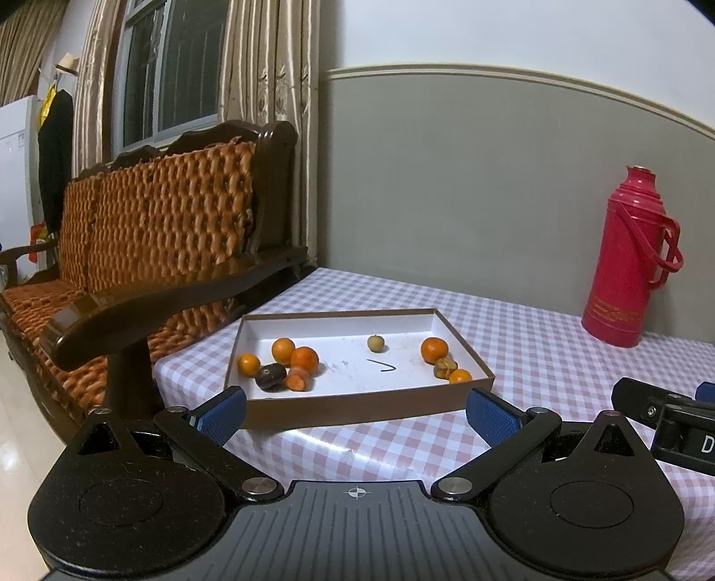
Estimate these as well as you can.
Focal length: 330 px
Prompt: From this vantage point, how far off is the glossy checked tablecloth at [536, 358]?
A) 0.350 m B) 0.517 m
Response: B

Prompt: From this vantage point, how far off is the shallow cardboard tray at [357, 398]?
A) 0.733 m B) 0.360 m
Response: B

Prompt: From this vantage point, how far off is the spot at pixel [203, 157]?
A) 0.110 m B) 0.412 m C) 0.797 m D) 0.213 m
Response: C

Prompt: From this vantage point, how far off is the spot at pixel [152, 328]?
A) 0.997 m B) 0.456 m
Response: B

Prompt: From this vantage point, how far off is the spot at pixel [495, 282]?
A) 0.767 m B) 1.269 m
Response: A

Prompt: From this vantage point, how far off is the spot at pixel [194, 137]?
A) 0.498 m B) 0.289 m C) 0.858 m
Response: C

